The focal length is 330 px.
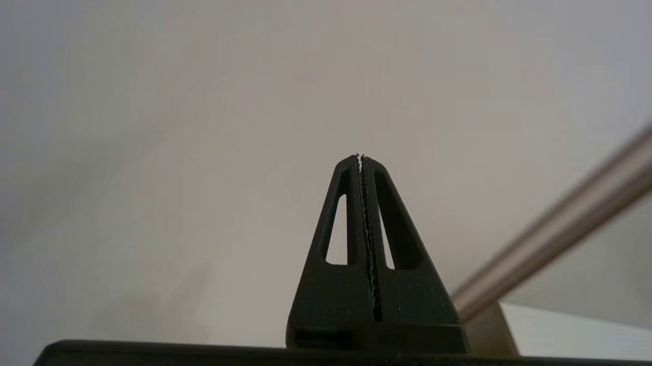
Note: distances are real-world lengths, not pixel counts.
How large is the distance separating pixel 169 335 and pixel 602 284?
0.725m

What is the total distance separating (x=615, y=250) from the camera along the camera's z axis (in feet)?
1.559

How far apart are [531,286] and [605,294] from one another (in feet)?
0.457

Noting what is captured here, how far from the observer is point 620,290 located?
0.561m

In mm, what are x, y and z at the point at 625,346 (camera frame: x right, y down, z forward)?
(617, 339, 672)

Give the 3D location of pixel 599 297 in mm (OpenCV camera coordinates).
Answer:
(488, 204, 581)

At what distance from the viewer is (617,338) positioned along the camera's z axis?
67.4 cm

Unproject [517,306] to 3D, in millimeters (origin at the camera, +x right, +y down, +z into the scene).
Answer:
(362, 236, 620)

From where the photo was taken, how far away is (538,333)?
646 millimetres

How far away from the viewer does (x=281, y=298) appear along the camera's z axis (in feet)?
1.575

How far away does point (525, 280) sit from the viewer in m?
0.547

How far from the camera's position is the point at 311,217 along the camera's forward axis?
1.182 feet

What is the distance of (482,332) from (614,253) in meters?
0.319

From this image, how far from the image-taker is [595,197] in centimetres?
39.4

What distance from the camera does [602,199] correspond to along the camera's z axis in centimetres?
39.7
